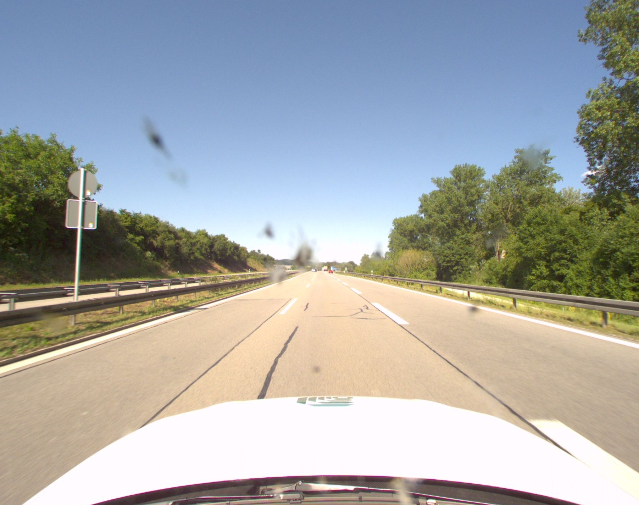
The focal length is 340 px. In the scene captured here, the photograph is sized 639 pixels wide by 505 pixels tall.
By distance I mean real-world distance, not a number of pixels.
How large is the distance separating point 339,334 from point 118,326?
5.85 meters

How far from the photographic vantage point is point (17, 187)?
94.2 ft

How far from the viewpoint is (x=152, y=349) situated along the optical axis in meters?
6.64

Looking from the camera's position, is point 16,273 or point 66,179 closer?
point 66,179

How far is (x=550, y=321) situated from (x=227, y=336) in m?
8.73

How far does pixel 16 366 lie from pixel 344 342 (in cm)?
573

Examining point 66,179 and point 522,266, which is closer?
point 66,179

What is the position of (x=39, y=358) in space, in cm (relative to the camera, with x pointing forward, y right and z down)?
(617, -508, 190)

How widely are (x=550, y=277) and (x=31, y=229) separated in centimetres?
5070

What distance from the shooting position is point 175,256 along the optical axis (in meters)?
58.2

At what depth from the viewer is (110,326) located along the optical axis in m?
8.73

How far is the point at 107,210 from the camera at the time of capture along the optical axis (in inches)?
1679

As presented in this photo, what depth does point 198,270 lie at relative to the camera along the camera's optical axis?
70.9 m

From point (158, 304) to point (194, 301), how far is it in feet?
7.07

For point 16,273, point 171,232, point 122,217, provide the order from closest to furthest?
point 16,273, point 122,217, point 171,232

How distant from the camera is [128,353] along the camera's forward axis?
6305mm

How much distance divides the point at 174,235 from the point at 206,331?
61.9 metres

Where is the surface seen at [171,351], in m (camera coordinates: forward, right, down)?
(6.54, -2.86, 1.89)

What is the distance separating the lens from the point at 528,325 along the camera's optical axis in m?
8.88

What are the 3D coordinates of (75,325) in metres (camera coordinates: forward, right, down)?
(8.45, -6.04, 1.80)

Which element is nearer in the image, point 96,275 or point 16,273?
point 16,273

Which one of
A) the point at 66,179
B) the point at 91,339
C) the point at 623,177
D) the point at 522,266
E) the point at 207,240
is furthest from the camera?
the point at 207,240

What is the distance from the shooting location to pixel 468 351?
6.14 m
